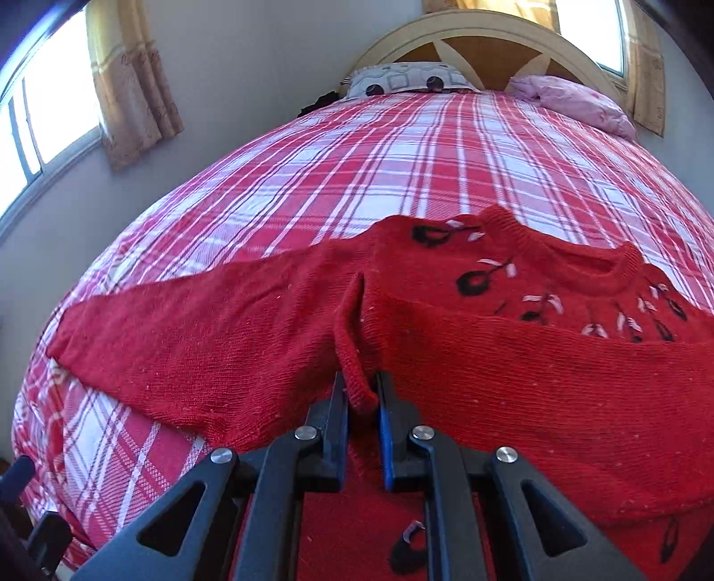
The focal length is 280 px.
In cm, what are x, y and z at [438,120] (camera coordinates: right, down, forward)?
(17.7, -42.0, 49.3)

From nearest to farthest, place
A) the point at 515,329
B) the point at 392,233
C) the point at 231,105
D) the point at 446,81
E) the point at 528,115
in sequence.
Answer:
the point at 515,329 → the point at 392,233 → the point at 528,115 → the point at 446,81 → the point at 231,105

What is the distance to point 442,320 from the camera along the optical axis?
0.14 m

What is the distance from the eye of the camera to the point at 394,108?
2.108 ft

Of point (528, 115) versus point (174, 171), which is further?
point (174, 171)

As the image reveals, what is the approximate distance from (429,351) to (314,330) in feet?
0.21

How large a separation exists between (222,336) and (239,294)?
0.04 metres

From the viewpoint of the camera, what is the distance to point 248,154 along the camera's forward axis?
0.49 m

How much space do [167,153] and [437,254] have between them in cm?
142.6

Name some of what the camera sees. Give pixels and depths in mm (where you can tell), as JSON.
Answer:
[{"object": "headboard", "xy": [486, 40]}, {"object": "red sweater", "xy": [513, 370], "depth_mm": 122}]

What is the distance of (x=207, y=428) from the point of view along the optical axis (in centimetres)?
12.5

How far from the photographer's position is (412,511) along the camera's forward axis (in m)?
0.09

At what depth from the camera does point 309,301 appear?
176 mm

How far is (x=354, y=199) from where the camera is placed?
0.27 metres

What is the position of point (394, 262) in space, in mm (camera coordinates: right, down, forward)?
(24, -31, 185)

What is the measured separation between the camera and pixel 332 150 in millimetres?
400

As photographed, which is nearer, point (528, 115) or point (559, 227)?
point (559, 227)

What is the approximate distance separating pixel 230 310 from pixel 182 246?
0.543 feet
